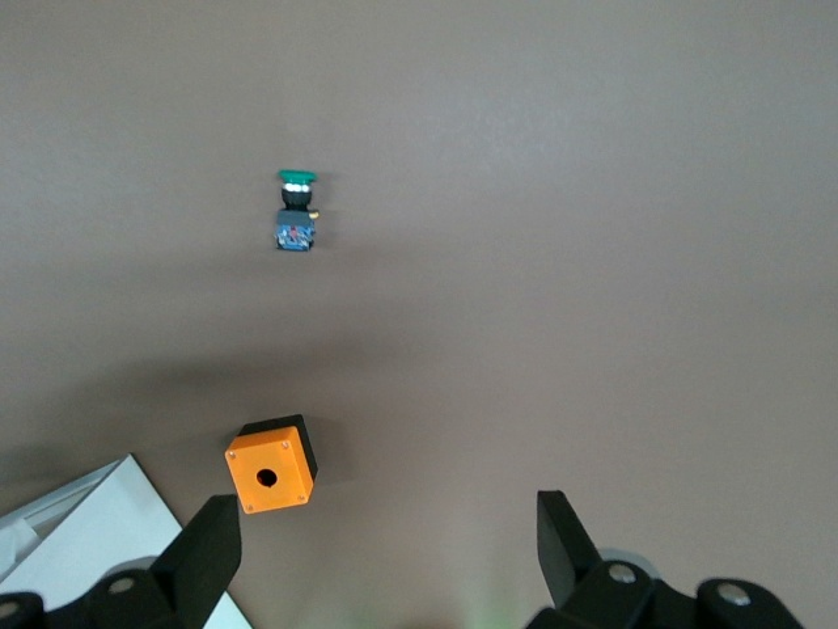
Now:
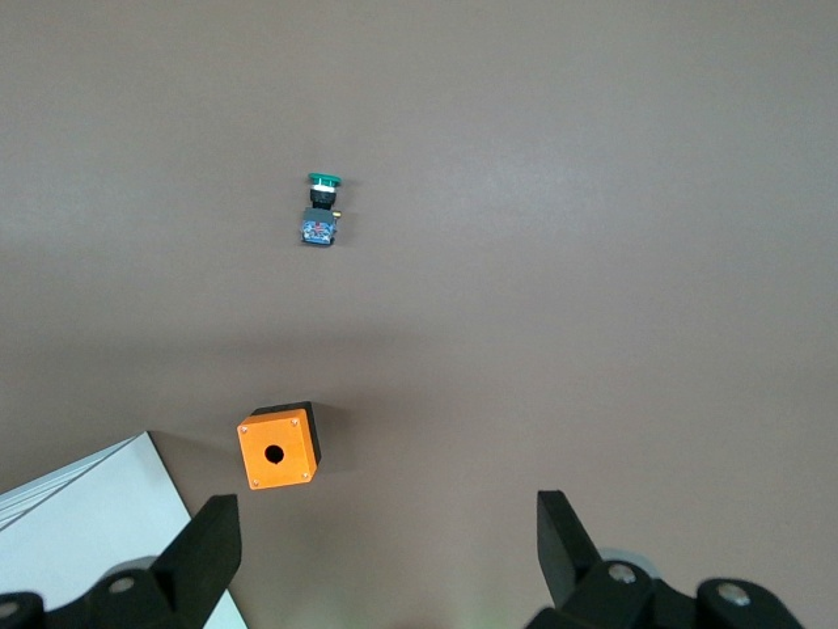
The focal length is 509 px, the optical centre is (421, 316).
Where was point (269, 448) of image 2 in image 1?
[260, 472]
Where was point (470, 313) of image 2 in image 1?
[467, 314]
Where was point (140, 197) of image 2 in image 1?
[91, 205]
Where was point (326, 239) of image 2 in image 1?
[304, 244]
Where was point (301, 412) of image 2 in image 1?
[292, 430]
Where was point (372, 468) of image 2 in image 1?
[371, 477]
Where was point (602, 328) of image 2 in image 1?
[610, 322]
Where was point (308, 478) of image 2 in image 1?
[305, 499]
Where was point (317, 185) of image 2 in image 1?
[289, 184]
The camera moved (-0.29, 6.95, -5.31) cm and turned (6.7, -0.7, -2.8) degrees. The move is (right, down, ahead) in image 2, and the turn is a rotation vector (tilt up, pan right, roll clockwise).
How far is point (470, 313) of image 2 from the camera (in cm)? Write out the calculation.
Match in image 1: (467, 314)
Lens distortion: small
Corrected for the turn = (467, 314) rotated by (-6.7, 0.7, 2.8) degrees = (472, 376)
Shift in y = 376 − 313 = 63 px
Pixels from centre = 376 − 316 = 60 px
Depth = (focal length × move down − pixels from centre × move ahead) / shift = (509 × 6.95 − 60 × (-5.31)) / 63 = (3537.55 − (-318.6)) / 63 = 3856.15 / 63 = 61.2 cm
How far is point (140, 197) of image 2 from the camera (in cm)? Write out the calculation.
Match in image 1: (91, 205)
Lens distortion: small
Corrected for the turn = (91, 205) rotated by (-6.7, 0.7, 2.8) degrees = (110, 251)
Shift in y = 251 − 197 = 54 px
Pixels from centre = 251 − 316 = -65 px
Depth = (focal length × move down − pixels from centre × move ahead) / shift = (509 × 6.95 − (-65) × (-5.31)) / 54 = (3537.55 − 345.15) / 54 = 3192.4 / 54 = 59.1 cm
